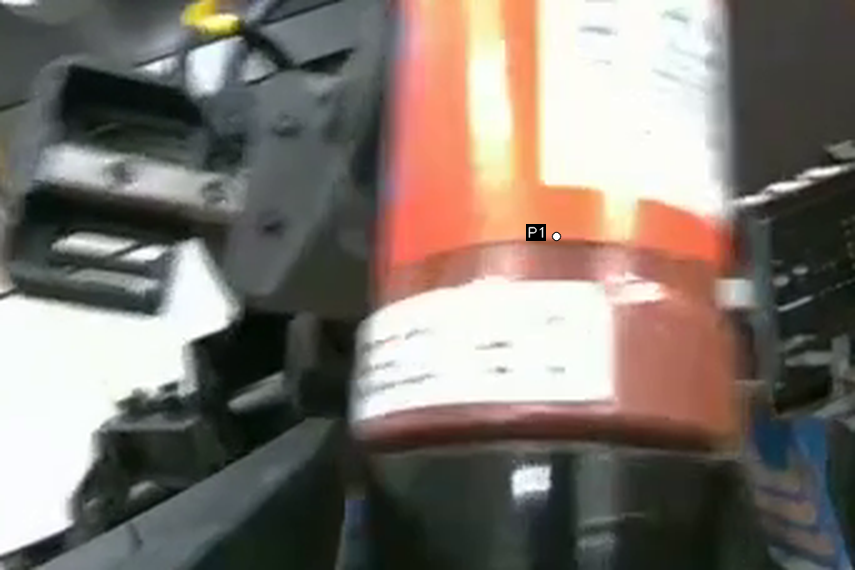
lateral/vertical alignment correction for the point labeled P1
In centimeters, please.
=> 0.7 left / 3.1 up
